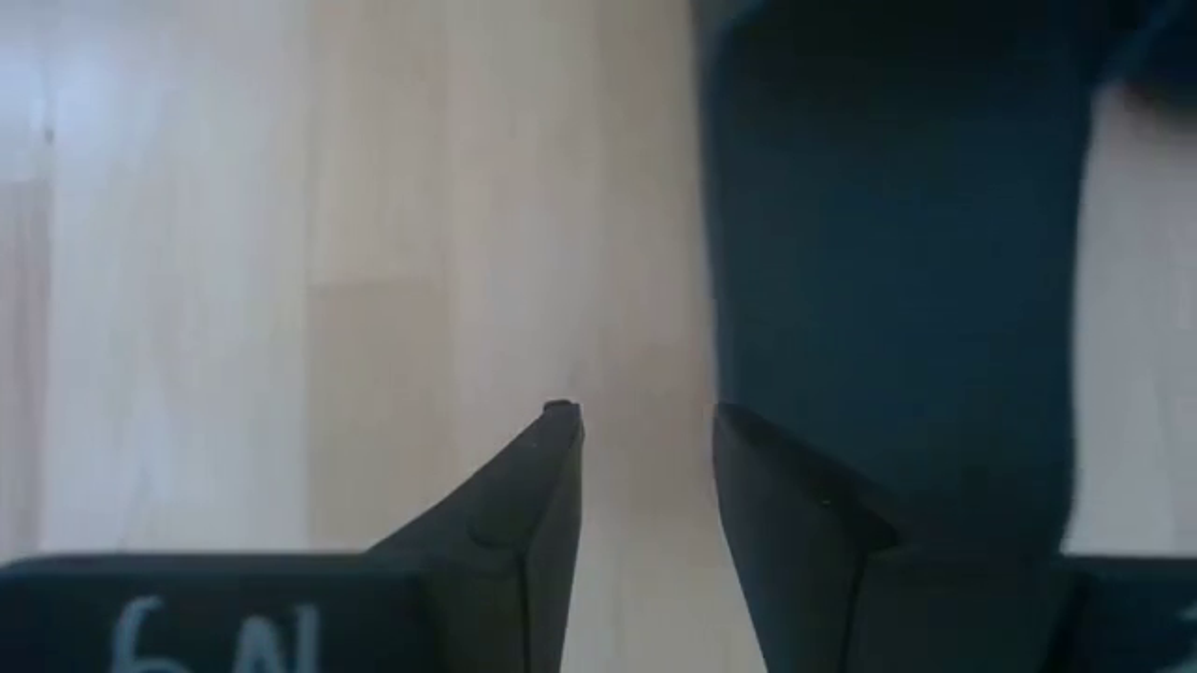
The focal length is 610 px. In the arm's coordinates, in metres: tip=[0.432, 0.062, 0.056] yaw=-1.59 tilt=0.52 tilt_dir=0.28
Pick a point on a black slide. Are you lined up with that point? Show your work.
Black slide: pixel (898, 245)
Where the gripper would land: (673, 432)
Offset right in the image ≈ 0.061 m
Offset up in the image ≈ 0.050 m
Image right, in the arm's axes = (cos(yaw), sin(yaw)) = (cos(-1.59), sin(-1.59)) = (-0.019, -1.000)
Image up, in the arm's axes = (-sin(yaw), cos(yaw)) = (1.000, -0.019)
Move = offset right × image right + offset up × image up = 0.061 × (-0.019, -1.000) + 0.050 × (1.000, -0.019) = (0.049, -0.062) m
New position = tip + move = (0.432, 0.062) + (0.049, -0.062) = (0.481, 0.000) m
Distance to move = √(0.049² + (-0.062)²) = 0.079 m
Lined up (within 0.02 m)? 0.079 ≥ 0.02, so no
